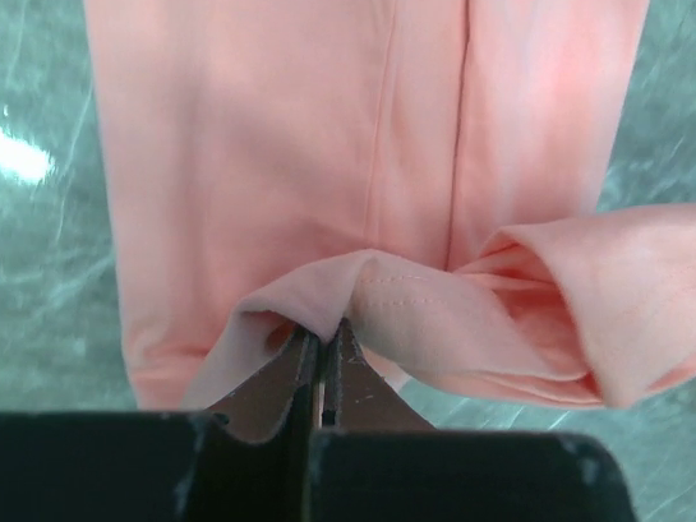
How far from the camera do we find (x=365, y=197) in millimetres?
224

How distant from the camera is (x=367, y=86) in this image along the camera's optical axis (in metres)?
0.20

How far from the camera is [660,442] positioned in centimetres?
41.1

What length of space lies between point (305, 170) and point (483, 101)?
3.44 inches

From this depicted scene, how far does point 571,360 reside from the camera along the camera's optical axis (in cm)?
14.8

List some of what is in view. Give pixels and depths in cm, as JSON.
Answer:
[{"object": "pink t-shirt", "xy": [364, 190], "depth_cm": 22.2}]

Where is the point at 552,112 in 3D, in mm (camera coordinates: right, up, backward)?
(99, 72, -243)

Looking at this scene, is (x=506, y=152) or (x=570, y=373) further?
(x=506, y=152)

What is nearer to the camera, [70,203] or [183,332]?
[70,203]

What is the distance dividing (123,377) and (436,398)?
0.17m

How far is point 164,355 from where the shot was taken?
0.21 meters

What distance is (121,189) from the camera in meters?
0.19

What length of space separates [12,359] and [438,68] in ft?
0.69

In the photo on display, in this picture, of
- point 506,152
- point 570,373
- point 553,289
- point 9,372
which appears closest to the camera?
point 570,373

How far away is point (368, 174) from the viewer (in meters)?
0.22

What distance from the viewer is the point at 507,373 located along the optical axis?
13.3 cm

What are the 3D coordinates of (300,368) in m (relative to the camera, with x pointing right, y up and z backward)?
(-0.010, -0.022, -0.102)

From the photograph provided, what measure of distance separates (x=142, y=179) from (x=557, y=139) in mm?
193
